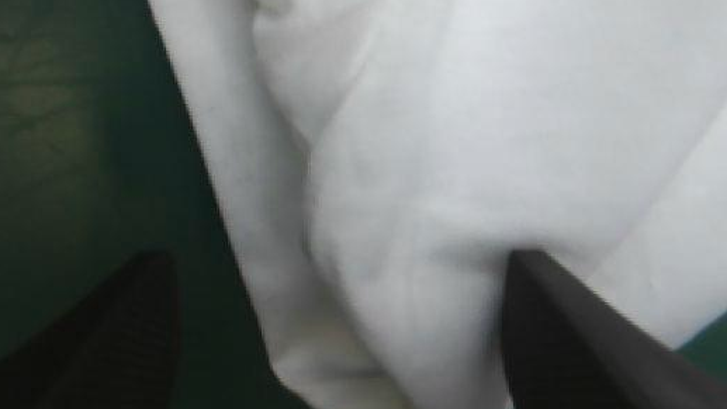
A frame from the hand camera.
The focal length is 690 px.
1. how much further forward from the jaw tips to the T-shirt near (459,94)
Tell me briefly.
Approx. 0.7 cm.
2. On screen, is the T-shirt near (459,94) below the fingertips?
No.
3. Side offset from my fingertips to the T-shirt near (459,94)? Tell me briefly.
About 1.8 cm right.
